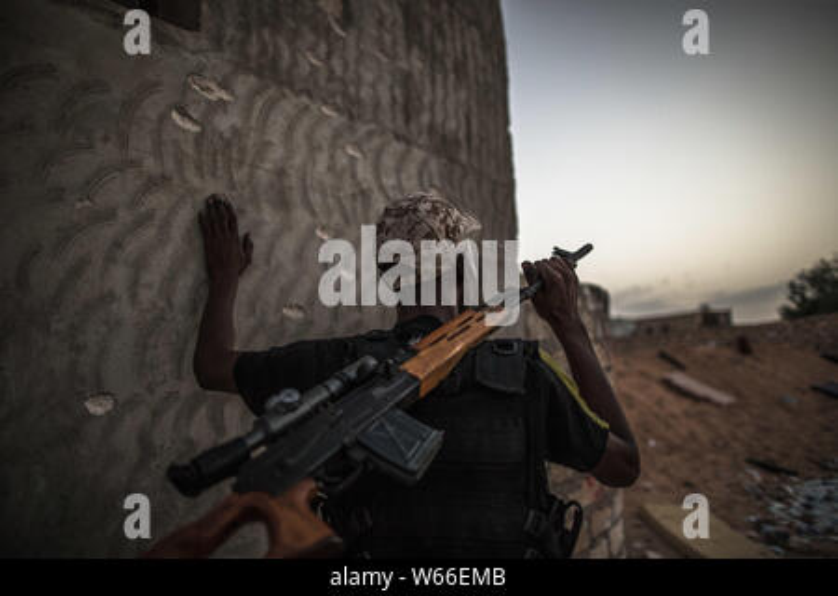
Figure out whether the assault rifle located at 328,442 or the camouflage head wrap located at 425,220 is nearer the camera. the assault rifle
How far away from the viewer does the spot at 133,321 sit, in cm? approx. 105.2 cm
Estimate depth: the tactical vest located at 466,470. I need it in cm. approx. 86.3 cm
